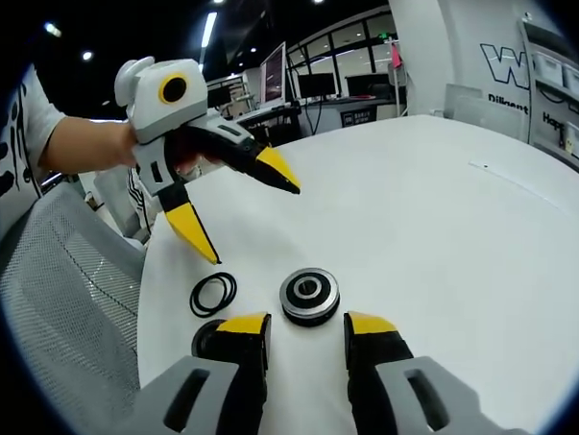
Question: How far do you reckon point <433, 78> is from point <134, 283> in meters? Reply in plain English.
Answer: That's roughly 2.656 meters.

Question: How far do you reckon point <239, 359> is from point <209, 350> in meters? Reply in plain English.
Answer: That's roughly 0.013 meters.

Question: How far do you reckon point <204, 278> is from point <203, 192> in meters? Reply in plain English.
Answer: That's roughly 0.254 meters.

